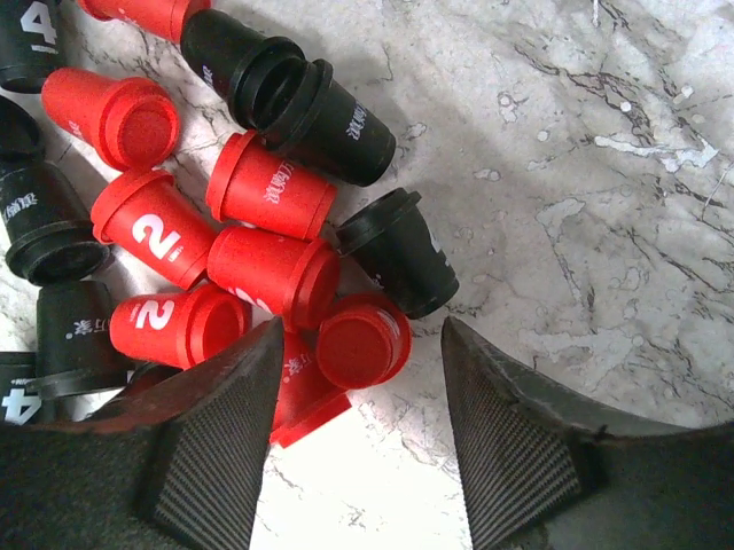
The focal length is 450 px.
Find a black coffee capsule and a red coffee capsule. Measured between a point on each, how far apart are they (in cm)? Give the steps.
Black coffee capsule: at (388, 237), depth ≈ 15.2 cm
Red coffee capsule: at (126, 117), depth ≈ 15.9 cm
Difference across the image ≈ 10.2 cm
Depth difference = 15.9 - 15.2 = 0.7 cm
Straight-line distance = √(difference across the image² + depth difference²) = √(10.2² + 0.7²) = 10.2 cm
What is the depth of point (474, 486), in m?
0.098
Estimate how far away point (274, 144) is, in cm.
15.2
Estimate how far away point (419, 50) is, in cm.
18.2
